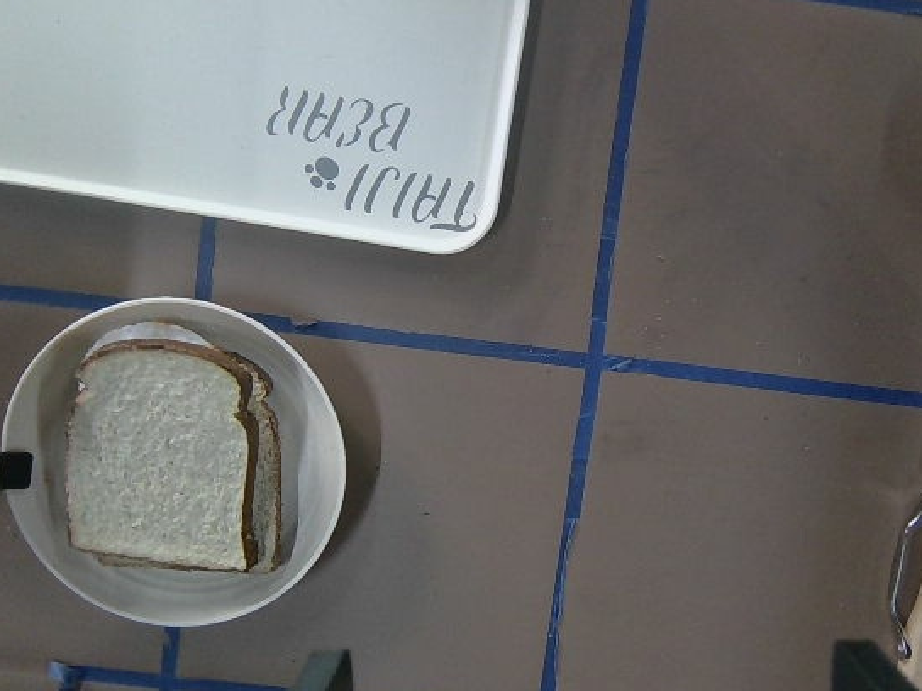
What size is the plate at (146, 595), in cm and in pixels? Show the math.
Actual size ≈ 19.9 cm
Edges: (173, 298), (173, 625)
Size in pixels = 625 - 298 = 327 px
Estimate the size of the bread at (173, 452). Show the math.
Actual size ≈ 14.0 cm
Edges: (173, 327), (173, 566)
Size in pixels = 566 - 327 = 239 px
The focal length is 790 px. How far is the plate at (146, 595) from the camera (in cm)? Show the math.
Distance from the camera = focal length × actual size / size in pixels = 790 × 19.9 / 327 = 48.1 cm
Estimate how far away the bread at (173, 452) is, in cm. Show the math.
Distance from the camera = focal length × actual size / size in pixels = 790 × 14.0 / 239 = 46.3 cm
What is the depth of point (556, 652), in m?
0.507
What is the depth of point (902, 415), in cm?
49.7
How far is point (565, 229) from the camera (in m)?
0.482
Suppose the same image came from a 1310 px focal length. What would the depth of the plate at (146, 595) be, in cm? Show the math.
Distance from the camera = focal length × actual size / size in pixels = 1310 × 19.9 / 327 = 79.7 cm
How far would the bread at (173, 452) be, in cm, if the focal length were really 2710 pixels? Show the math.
Distance from the camera = focal length × actual size / size in pixels = 2710 × 14.0 / 239 = 158.7 cm
